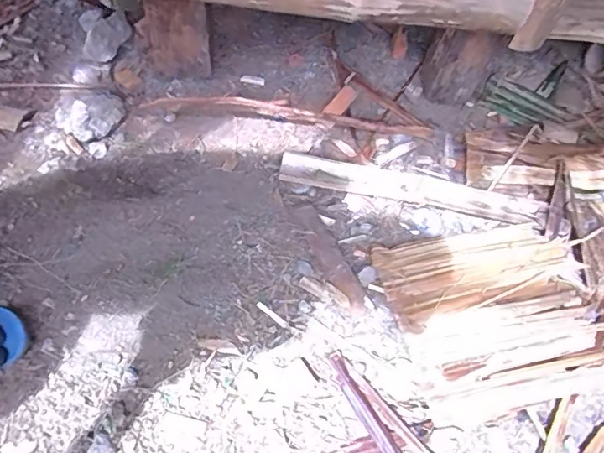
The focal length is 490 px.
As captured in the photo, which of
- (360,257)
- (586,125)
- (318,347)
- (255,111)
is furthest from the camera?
(586,125)

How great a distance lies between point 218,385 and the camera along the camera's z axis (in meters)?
0.826

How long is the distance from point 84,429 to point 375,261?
1.885 ft

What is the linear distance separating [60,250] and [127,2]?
47.2 centimetres

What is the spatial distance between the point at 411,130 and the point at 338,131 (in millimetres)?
169

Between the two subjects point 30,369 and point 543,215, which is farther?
point 543,215

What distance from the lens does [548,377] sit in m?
0.871

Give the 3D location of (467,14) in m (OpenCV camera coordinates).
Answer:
(0.305, -0.389, 0.907)

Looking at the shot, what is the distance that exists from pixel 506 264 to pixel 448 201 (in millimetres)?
180

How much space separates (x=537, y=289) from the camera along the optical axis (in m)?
0.953

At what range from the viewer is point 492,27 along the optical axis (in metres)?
0.923

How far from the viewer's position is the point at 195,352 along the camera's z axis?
0.854 m

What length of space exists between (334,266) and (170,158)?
43.4 centimetres

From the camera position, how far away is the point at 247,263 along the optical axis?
95.3 centimetres

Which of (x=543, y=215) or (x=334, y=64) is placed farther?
(x=334, y=64)

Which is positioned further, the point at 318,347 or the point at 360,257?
the point at 360,257

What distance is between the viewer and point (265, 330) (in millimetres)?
885

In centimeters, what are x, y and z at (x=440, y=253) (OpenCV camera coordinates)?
(27.0, 5.3, 95.9)

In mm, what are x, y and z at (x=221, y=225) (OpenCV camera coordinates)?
(-162, -3, 991)

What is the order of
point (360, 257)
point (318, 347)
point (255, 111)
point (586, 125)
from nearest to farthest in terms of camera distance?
point (318, 347) < point (360, 257) < point (255, 111) < point (586, 125)

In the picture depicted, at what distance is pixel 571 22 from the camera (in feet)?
3.294

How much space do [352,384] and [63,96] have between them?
877 millimetres

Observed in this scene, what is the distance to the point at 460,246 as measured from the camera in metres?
0.969
